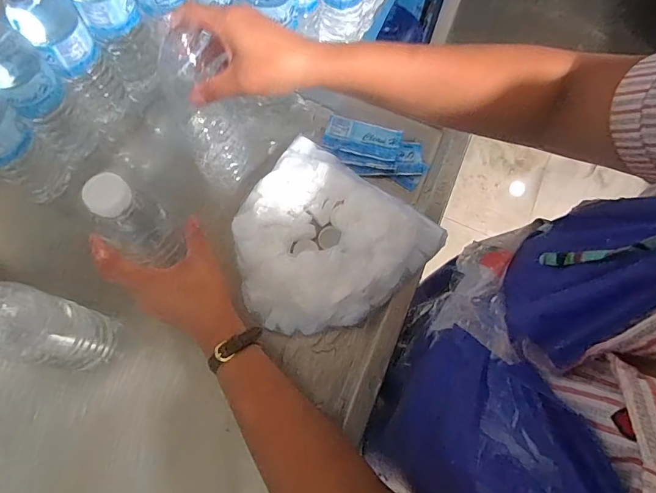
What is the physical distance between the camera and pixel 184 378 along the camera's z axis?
1.587 feet

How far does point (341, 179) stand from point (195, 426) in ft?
1.033

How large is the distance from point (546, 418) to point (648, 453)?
6.8 cm

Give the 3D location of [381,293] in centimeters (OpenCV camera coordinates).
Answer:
(5.8, 5.1, 47.2)

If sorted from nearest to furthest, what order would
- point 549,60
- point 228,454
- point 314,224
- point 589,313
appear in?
point 589,313
point 549,60
point 228,454
point 314,224

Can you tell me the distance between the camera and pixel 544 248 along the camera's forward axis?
0.300 meters

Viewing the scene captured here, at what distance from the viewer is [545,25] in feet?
6.377

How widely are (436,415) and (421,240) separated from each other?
0.751 feet

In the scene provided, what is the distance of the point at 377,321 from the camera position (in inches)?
19.80

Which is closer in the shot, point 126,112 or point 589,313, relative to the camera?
point 589,313

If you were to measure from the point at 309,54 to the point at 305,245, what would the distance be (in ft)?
0.756

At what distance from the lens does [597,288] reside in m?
0.229

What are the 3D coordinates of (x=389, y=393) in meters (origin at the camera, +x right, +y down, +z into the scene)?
(0.067, 0.160, 0.471)

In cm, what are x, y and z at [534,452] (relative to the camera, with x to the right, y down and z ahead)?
(10.2, 10.2, 21.3)

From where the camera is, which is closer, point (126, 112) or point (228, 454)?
point (228, 454)

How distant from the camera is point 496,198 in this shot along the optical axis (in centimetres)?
148.8

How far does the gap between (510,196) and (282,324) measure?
48.60 inches

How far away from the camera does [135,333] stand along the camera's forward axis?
1.579 feet

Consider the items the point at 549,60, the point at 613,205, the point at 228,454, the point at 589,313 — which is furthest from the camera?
the point at 228,454

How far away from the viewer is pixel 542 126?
0.375 metres

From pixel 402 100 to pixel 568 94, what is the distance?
13.3 centimetres

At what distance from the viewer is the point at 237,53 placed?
0.360 metres

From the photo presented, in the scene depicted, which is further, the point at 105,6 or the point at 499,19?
the point at 499,19
